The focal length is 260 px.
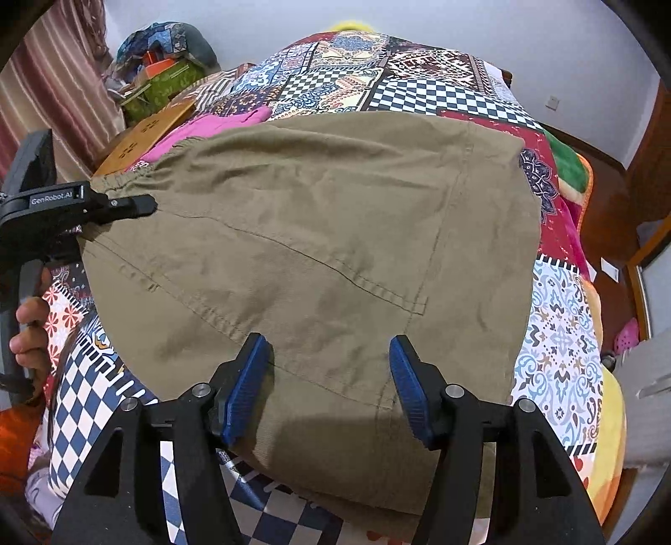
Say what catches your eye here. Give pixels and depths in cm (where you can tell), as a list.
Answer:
- wooden board (147, 134): 58.5 cm
- patchwork bedspread (558, 336)

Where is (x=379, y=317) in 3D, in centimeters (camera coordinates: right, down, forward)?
(2.6, 2.0, 13.0)

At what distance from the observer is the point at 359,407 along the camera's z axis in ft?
0.344

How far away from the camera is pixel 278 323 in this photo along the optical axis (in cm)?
12.7

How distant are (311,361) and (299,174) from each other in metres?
0.138

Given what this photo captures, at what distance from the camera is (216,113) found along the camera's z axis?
464mm

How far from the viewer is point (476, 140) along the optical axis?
0.187 metres

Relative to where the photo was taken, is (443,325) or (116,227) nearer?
(443,325)

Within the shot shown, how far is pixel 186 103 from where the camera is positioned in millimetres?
654

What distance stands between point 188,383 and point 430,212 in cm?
17.6

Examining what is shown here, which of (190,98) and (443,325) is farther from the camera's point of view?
(190,98)

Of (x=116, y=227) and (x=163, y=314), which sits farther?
(x=116, y=227)

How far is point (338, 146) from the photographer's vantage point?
19.1 centimetres

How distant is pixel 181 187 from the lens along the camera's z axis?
0.185 meters

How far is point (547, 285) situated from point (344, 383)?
0.174 m

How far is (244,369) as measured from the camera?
8.5 cm

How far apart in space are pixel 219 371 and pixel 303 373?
0.140 feet

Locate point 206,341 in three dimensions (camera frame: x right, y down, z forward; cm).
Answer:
(-6.3, 3.3, 12.2)
